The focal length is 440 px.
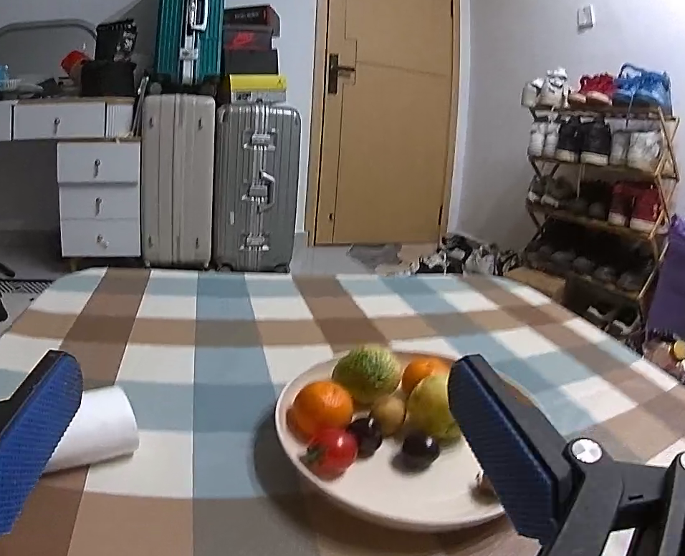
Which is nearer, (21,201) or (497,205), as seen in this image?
(21,201)

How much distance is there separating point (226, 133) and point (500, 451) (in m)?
2.00

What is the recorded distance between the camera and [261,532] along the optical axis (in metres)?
0.24

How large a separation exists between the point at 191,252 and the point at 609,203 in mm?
1949

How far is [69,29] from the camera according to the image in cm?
178.5

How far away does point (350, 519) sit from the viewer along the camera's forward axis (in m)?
0.26

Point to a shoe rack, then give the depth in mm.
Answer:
[599, 201], 1708 mm

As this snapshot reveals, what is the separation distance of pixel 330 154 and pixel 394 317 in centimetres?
227.9

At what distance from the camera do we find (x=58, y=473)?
0.24 metres

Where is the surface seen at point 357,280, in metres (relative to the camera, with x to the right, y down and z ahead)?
(0.026, 0.004, 0.731)

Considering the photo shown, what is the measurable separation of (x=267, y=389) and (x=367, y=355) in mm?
100

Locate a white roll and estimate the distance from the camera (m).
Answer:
(94, 430), 0.248 m

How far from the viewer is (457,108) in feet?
9.68

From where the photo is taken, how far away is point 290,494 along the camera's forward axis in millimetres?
276

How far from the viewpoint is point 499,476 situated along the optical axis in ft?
0.28

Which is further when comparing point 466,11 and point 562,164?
point 466,11

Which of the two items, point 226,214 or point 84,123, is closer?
point 84,123

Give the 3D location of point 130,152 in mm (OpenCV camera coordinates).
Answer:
(-939, -558, 1746)

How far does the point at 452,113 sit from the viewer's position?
2930 millimetres

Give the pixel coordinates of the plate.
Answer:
[384, 505]
